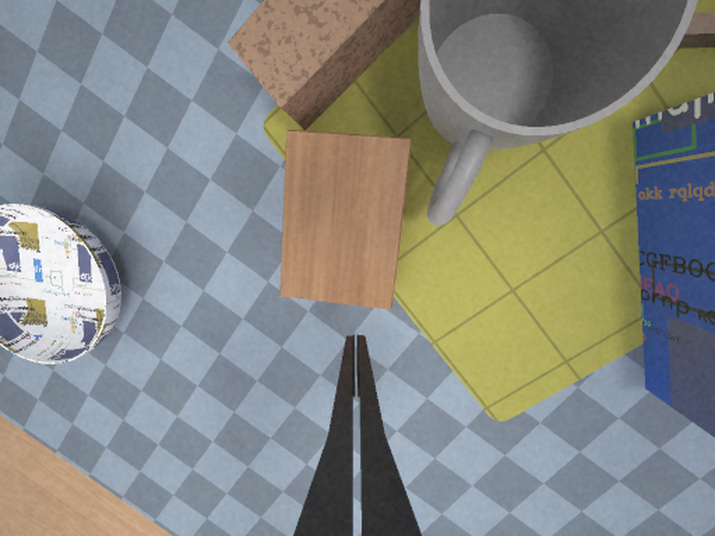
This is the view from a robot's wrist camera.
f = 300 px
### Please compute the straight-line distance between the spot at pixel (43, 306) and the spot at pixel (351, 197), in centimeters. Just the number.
24.7

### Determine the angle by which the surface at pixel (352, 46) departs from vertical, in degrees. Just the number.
0

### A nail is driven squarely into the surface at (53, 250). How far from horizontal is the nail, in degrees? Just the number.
90

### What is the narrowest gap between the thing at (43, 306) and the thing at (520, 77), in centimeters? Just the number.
20.2

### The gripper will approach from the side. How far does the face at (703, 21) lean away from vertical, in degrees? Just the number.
90

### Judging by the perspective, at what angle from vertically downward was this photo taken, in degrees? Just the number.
13

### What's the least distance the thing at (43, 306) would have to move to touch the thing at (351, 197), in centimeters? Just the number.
11.6

